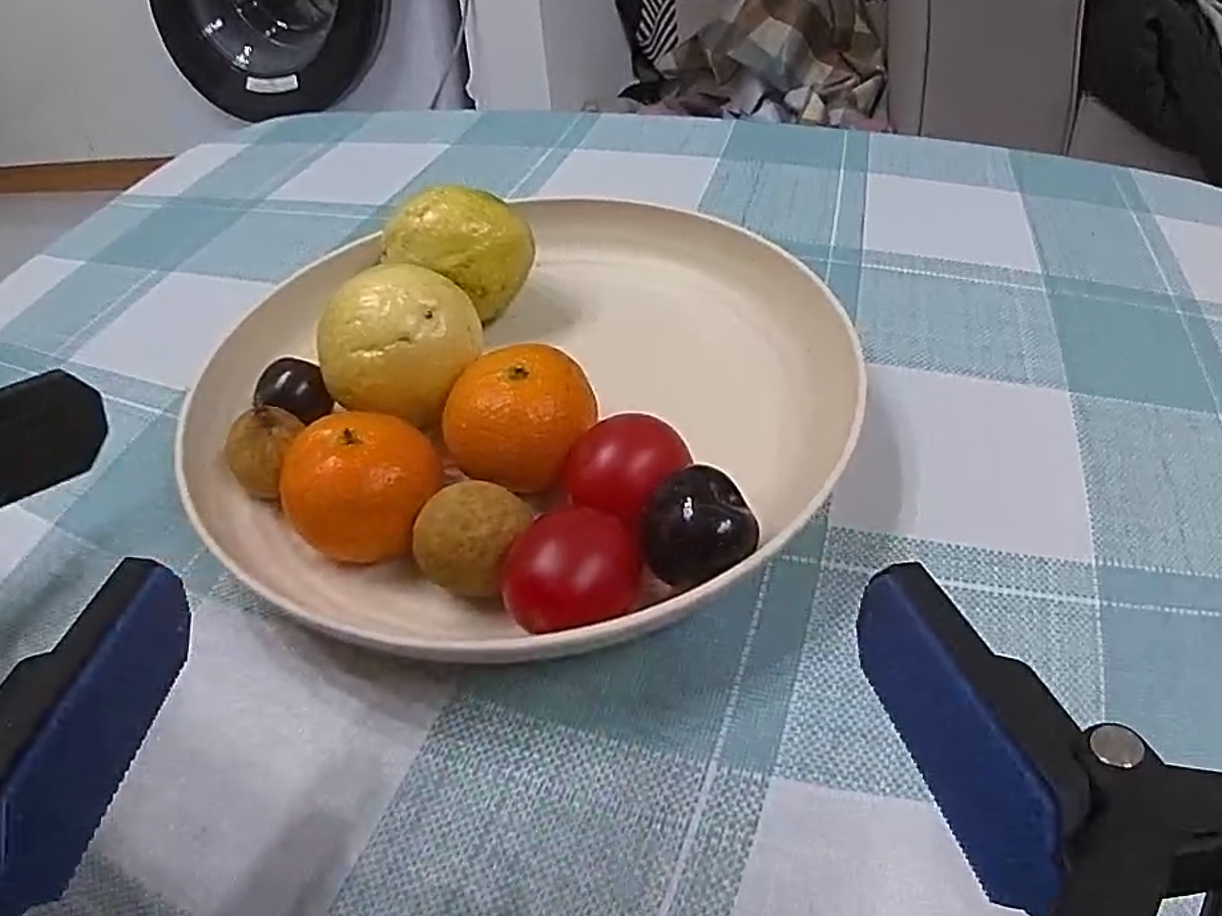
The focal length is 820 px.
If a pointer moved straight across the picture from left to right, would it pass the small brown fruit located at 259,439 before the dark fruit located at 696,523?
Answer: yes
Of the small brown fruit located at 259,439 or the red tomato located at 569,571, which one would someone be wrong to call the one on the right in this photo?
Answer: the small brown fruit
